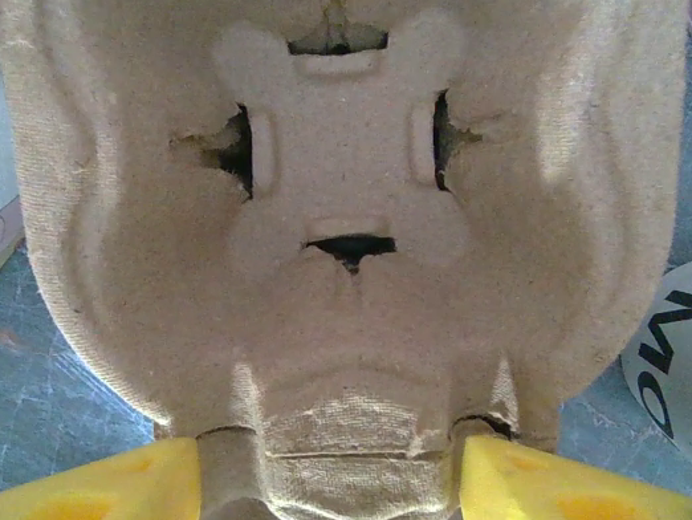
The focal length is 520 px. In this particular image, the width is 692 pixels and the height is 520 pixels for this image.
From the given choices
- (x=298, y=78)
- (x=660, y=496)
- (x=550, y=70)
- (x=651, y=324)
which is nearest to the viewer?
(x=660, y=496)

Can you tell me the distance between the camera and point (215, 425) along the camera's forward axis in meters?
0.09

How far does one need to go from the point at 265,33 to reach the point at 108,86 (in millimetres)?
44

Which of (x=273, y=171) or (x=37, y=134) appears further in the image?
(x=273, y=171)

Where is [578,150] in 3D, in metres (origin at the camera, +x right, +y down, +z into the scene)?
(0.038, -0.018, 0.086)

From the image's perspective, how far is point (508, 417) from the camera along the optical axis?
0.09 metres

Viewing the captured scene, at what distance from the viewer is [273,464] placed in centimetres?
9.1

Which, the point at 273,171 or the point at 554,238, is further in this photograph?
the point at 273,171

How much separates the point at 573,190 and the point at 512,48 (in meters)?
0.03

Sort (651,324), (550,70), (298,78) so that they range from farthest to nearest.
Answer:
1. (651,324)
2. (298,78)
3. (550,70)

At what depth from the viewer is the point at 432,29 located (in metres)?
0.12

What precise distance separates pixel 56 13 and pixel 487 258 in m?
0.09

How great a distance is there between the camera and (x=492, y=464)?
79mm

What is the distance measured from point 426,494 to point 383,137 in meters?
0.08

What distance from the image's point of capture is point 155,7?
0.09 meters

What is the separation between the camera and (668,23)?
79mm

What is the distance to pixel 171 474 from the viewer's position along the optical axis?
7.7 cm

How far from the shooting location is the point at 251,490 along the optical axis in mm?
96

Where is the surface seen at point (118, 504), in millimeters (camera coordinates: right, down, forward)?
(-30, 32, 66)

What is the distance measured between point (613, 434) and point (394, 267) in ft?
0.39

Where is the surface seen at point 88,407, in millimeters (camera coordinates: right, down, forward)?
(-91, 52, 179)

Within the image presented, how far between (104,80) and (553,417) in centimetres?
9.6

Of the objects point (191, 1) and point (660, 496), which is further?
point (191, 1)
